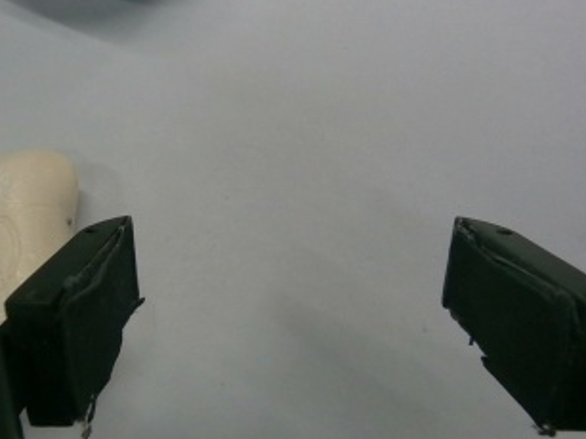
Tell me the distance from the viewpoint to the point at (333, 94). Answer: Somewhere near 205 mm.
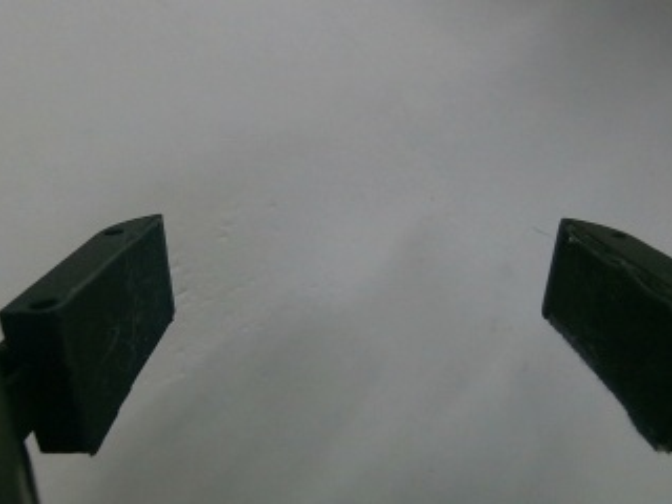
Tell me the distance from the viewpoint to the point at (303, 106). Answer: Somewhere near 177 mm.
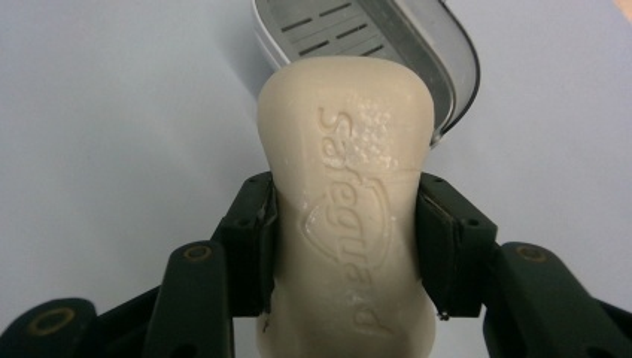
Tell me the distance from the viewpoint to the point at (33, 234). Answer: Somewhere near 182 mm.
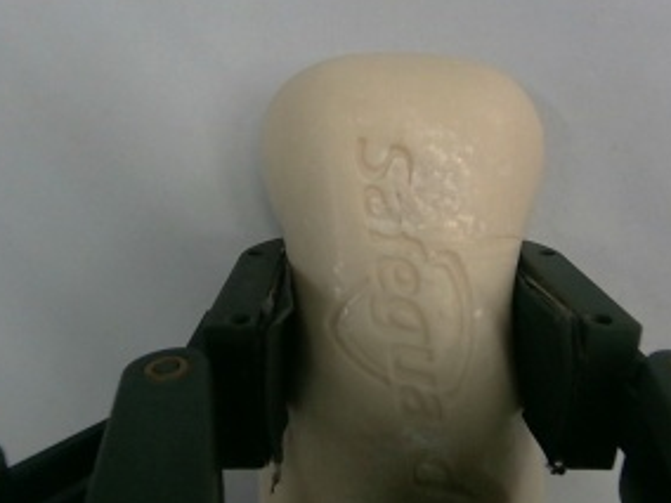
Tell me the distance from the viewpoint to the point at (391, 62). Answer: Somewhere near 78 mm.
